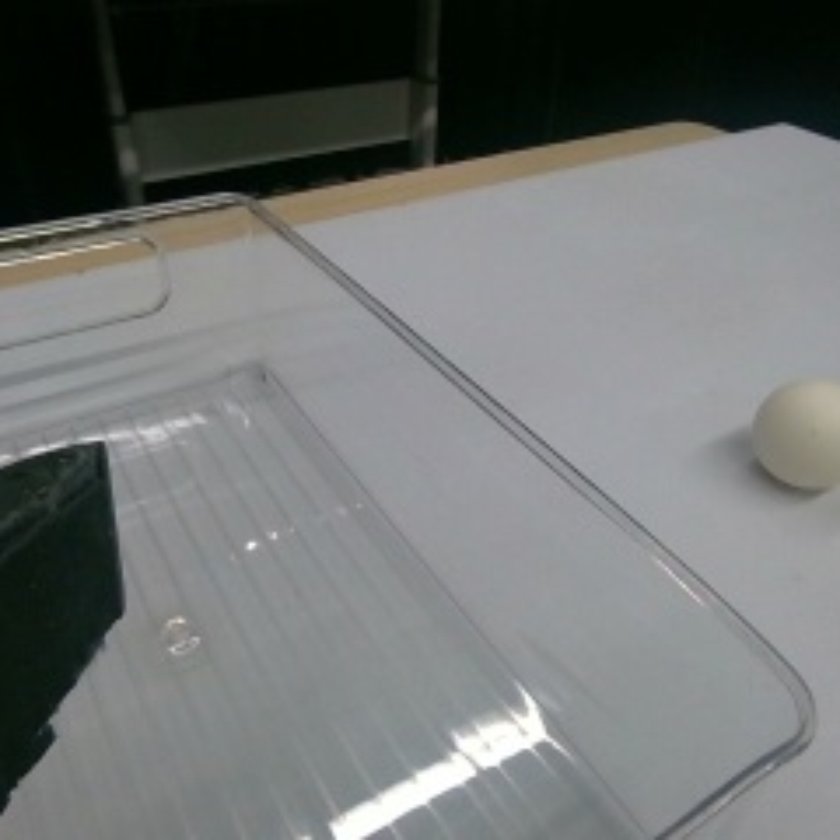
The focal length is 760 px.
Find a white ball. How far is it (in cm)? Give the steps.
Pixel: (813, 425)
Opposite edges: (812, 383), (812, 488)
Size in pixels = 488 - 383 = 105 px
True size ~ 3.8 cm
Distance = focal length * true size / size in pixels = 760 * 3.8 / 105 = 27.5 cm
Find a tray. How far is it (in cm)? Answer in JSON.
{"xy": [421, 656], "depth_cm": 22.3}
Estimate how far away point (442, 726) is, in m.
0.206
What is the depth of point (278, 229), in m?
0.271
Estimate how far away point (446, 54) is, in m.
1.815
